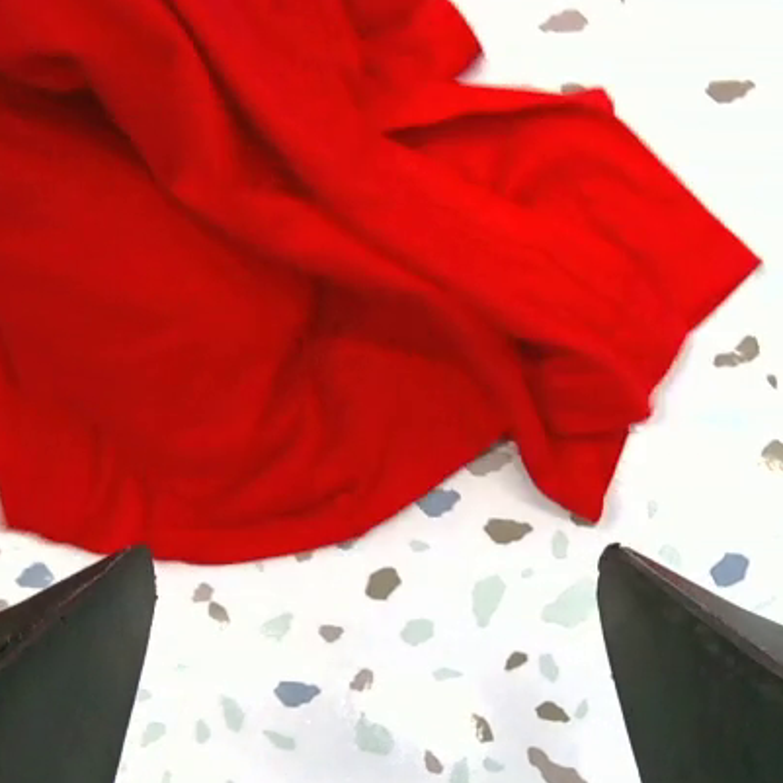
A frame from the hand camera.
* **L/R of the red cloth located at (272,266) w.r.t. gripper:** left
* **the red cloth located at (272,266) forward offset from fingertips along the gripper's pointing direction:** 17.4 cm
